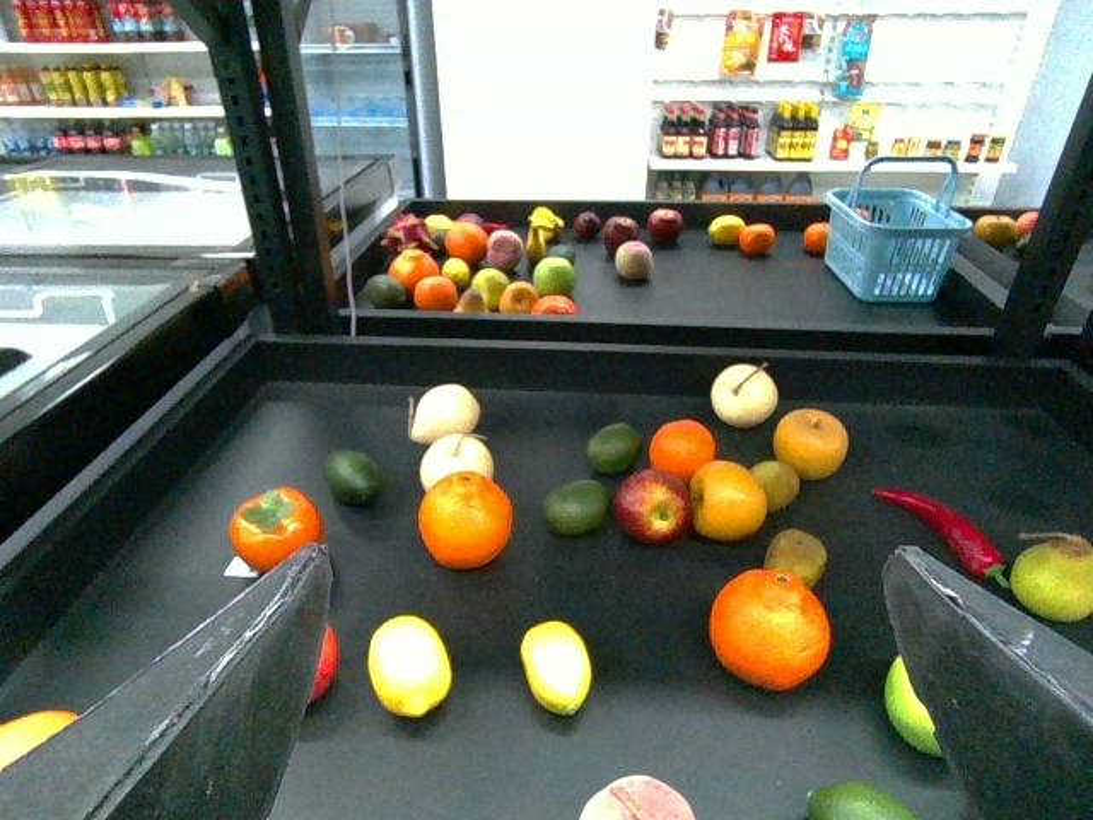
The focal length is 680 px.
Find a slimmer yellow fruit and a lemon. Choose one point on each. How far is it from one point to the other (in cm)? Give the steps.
Slimmer yellow fruit: pixel (557, 667), depth ≈ 56.2 cm
Lemon: pixel (410, 663), depth ≈ 54.9 cm
Offset across the image ≈ 11.9 cm
Depth offset = 56.2 - 54.9 = 1.3 cm
Total distance = sqrt(offset across the image^2 + depth offset^2) = sqrt(11.9^2 + 1.3^2) = 12.0 cm
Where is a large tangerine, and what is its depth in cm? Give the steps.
Location: (769, 627)
Opposite edges: (723, 667), (813, 594)
Apparent size = sqrt((813 - 723)^2 + (667 - 594)^2) = 116 px
Actual size ≈ 9.8 cm
Distance from the camera = focal length * actual size / apparent size = 680 * 9.8 / 116 = 57.4 cm
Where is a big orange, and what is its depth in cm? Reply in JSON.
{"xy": [463, 516], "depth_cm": 67.1}
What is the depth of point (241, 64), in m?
0.84
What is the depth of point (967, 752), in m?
0.08
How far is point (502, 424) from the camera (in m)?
0.94
